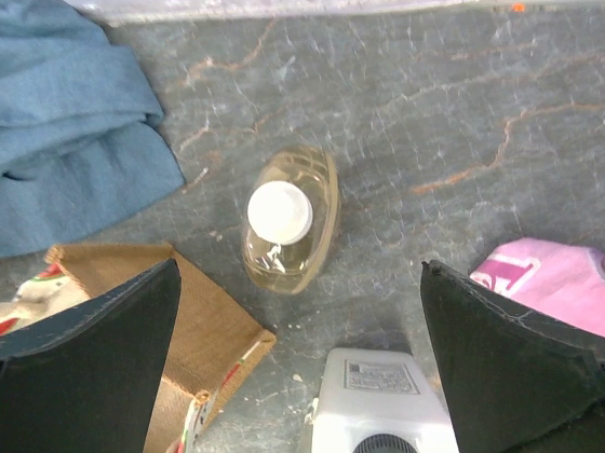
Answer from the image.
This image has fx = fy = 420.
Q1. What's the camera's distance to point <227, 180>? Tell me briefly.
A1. The depth of point <227, 180> is 395 mm.

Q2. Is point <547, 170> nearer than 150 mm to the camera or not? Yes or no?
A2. No

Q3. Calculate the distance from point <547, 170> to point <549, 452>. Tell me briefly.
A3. The segment joining point <547, 170> and point <549, 452> has a length of 348 mm.

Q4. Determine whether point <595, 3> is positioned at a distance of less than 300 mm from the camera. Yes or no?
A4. No

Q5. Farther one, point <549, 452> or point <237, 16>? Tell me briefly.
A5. Of the pair point <549, 452> and point <237, 16>, the one farther out is point <237, 16>.

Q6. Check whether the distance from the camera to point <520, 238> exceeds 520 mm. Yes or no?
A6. No

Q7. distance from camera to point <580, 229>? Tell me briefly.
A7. Along the camera's viewing axis, point <580, 229> is 358 mm out.

